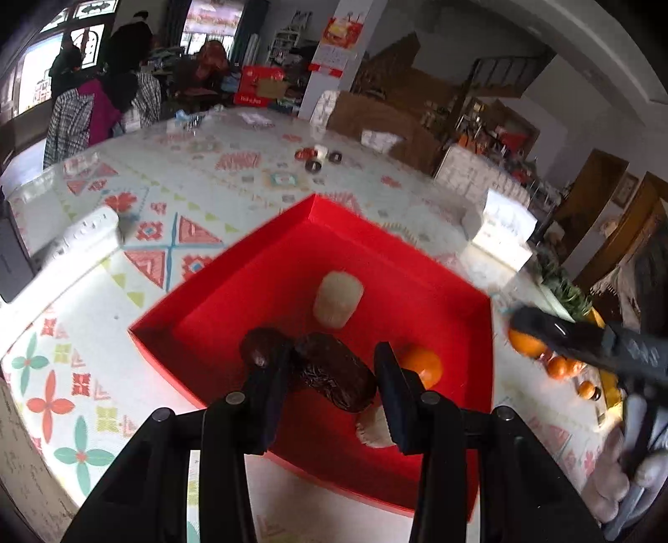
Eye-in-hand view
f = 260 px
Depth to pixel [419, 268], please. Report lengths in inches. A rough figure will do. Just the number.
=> 11
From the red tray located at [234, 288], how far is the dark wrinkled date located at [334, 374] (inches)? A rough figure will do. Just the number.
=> 5
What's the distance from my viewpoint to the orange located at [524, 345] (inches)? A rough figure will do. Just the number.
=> 5
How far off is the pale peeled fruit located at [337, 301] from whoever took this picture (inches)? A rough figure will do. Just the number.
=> 7
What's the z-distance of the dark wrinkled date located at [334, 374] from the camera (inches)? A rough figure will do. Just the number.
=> 4
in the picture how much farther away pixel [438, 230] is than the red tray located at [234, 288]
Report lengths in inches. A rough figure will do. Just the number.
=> 8
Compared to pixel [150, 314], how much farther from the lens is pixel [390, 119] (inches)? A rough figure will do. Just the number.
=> 25
